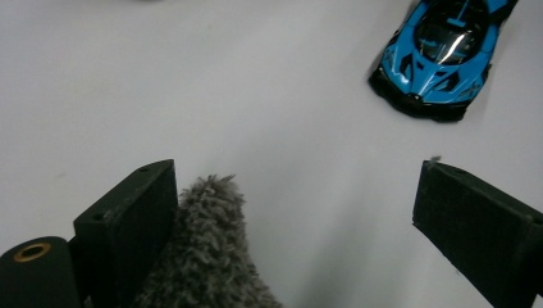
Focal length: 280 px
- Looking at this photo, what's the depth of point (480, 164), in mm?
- about 171 mm
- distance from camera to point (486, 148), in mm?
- about 178 mm
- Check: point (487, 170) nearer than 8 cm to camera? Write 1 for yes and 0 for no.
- 0
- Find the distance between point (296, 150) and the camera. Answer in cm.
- about 17.7 cm
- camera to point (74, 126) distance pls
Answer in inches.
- about 7.4 in
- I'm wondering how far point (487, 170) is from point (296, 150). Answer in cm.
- about 11.7 cm
